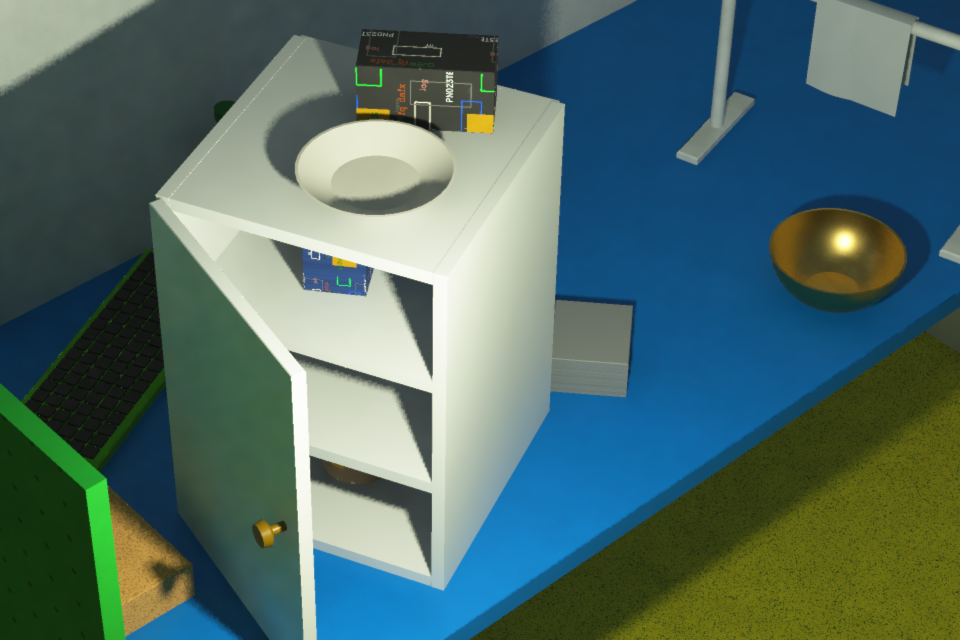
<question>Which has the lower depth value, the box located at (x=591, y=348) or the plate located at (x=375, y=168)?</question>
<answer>The plate</answer>
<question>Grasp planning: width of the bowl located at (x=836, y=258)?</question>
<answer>0.16 metres</answer>
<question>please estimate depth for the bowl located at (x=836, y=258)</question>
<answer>2.84 metres</answer>
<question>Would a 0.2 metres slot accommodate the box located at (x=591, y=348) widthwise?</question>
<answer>Yes</answer>
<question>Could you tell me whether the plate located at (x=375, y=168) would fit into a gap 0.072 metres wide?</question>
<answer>No</answer>
